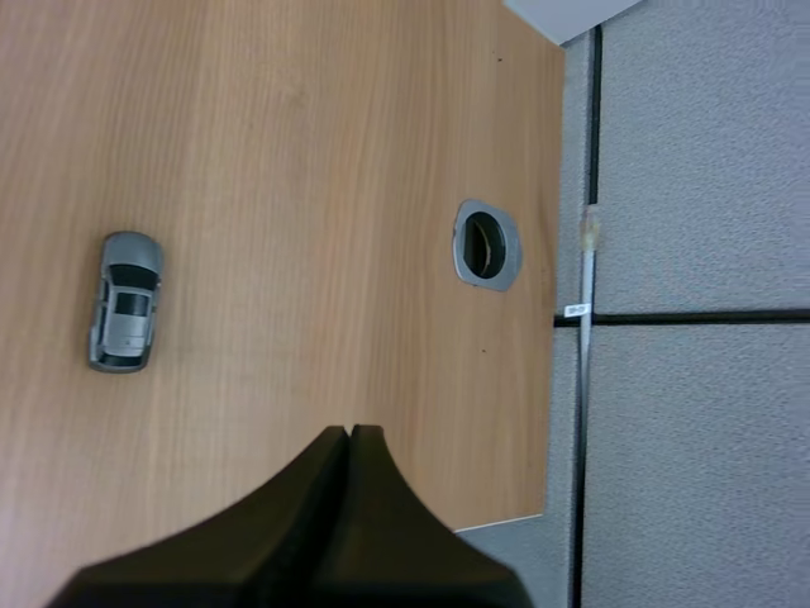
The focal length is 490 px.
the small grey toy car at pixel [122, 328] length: 67mm.
